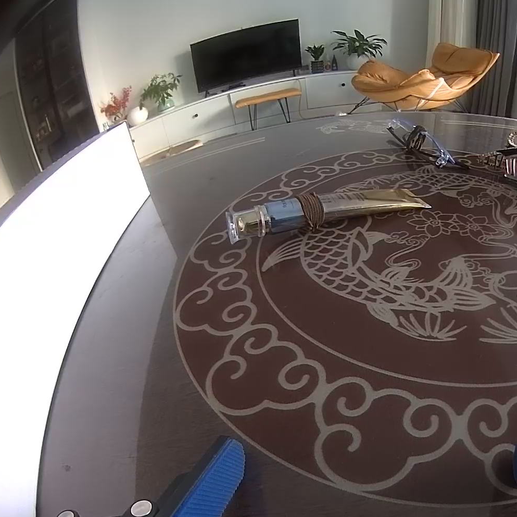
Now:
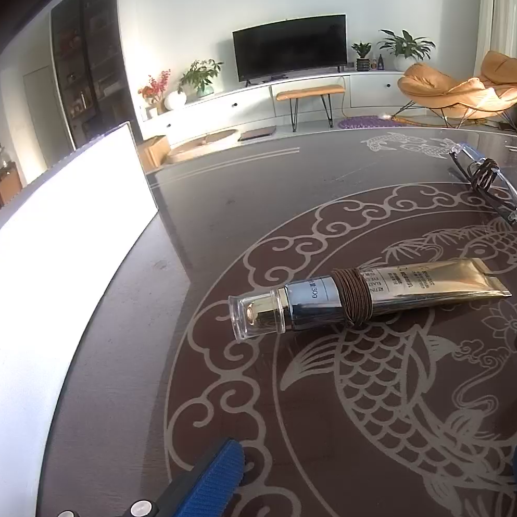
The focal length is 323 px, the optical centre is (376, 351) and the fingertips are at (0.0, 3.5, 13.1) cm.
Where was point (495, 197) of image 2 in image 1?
[425, 153]
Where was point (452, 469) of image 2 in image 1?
[388, 299]
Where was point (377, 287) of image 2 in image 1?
[328, 201]
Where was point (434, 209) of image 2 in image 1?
[374, 165]
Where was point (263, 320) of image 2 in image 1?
[249, 228]
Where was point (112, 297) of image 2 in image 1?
[119, 252]
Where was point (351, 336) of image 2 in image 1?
[311, 237]
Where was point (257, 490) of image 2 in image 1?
[245, 329]
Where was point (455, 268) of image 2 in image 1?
[386, 192]
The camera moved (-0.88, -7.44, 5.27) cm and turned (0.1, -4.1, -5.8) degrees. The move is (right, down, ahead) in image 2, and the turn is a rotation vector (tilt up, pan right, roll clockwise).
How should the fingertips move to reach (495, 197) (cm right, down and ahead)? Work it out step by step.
Same point in image 1: (425, 153)
Lens distortion: too large to triangulate
Depth by eye ≈ 23.5 cm
Right of the camera ≈ 10.0 cm
Down from the camera ≈ -12.9 cm
From the fingertips = (right, down, depth) − fingertips = (10.0, -12.9, 23.5) − (0.0, 3.5, 13.1) = (10.0, -16.4, 10.4) cm
Would closing now pinch that exact spot? no
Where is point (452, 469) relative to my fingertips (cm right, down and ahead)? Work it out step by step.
Same point in image 1: (388, 299)
Lens distortion: small
Corrected for the turn = (388, 299) rotated by (-0.1, 4.1, 5.8) degrees = (416, 302)
Parallax in y = 302 − 469 = -167 px
Pixels from centre = 302 − 351 = -49 px
Depth = (focal length × move down − pixels from centre × move ahead) / parallax = (323 × (-7.44) − (-49) × 5.27) / (-167) = (-2403.12 − (-258.23)) / (-167) = -2144.89 / (-167) = 12.8 cm
Right of the camera ≈ 3.2 cm
Down from the camera ≈ 5.0 cm
From the fingertips = (right, down, depth) − fingertips = (3.2, 5.0, 12.8) − (0.0, 3.5, 13.1) = (3.2, 1.5, -0.3) cm
Would closing now pinch that exact spot? maybe
